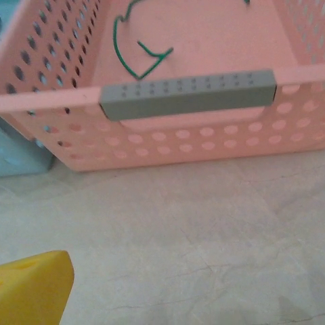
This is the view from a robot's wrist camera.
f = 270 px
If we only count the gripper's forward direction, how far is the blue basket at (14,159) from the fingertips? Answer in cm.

9.4 cm

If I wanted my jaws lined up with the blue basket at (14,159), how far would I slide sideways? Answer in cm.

Left by 12.9 cm

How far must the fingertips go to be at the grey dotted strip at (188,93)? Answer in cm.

7.1 cm

